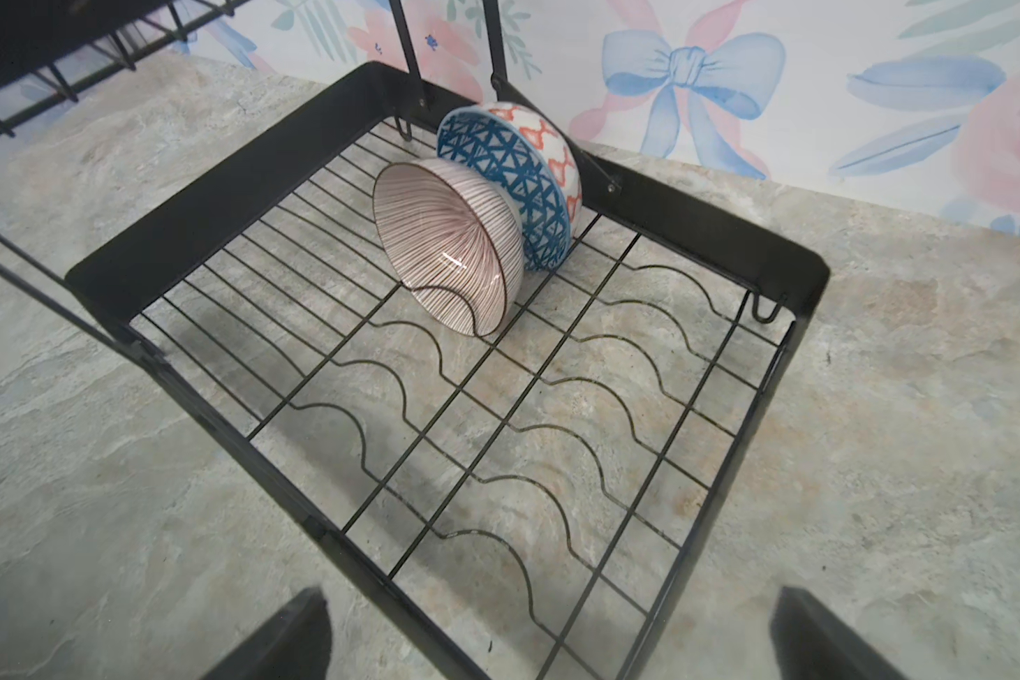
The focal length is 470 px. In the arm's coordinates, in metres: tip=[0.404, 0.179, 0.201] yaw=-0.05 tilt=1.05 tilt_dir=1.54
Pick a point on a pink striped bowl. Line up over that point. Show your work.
Pink striped bowl: pixel (447, 246)
Going straight down, the gripper lands at: (562, 652)
Gap right in the picture ≈ -0.079 m
Gap up in the picture ≈ 0.237 m
Picture right, in the arm's axes = (cos(yaw), sin(yaw)) = (cos(-0.05), sin(-0.05)) = (0.999, -0.050)
Picture up, in the arm's axes = (-sin(yaw), cos(yaw)) = (0.050, 0.999)
Move = gap right * picture right + gap up * picture up = -0.079 * (0.999, -0.050) + 0.237 * (0.050, 0.999) = (-0.067, 0.241) m
Goal = tip + move = (0.404, 0.179) + (-0.067, 0.241) = (0.337, 0.420) m
Length of the move = sqrt((-0.067)^2 + 0.241^2) = 0.250 m
Lined up before the move (within 0.02 m)? 0.250 >= 0.02, so no
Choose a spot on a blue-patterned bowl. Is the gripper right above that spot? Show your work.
Blue-patterned bowl: pixel (506, 180)
Going straight down, the gripper lands at: (562, 652)
Gap right in the picture ≈ -0.029 m
Gap up in the picture ≈ 0.232 m
Picture right, in the arm's axes = (cos(yaw), sin(yaw)) = (cos(-0.05), sin(-0.05)) = (0.999, -0.050)
Picture up, in the arm's axes = (-sin(yaw), cos(yaw)) = (0.050, 0.999)
Move = gap right * picture right + gap up * picture up = -0.029 * (0.999, -0.050) + 0.232 * (0.050, 0.999) = (-0.017, 0.233) m
Goal = tip + move = (0.404, 0.179) + (-0.017, 0.233) = (0.387, 0.412) m
Length of the move = sqrt((-0.017)^2 + 0.233^2) = 0.234 m
Lined up (within 0.02 m)? 0.234 >= 0.02, so no
